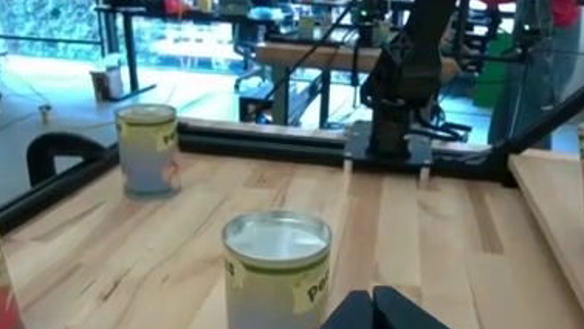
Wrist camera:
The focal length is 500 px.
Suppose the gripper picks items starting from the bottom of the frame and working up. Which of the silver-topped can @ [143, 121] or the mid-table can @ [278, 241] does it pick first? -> the mid-table can
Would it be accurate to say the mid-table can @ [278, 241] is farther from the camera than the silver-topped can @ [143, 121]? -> no
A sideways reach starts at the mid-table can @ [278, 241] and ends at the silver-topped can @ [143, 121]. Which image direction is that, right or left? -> left
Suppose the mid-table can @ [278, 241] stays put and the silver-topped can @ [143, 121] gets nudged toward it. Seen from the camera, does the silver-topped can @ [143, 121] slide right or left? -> right
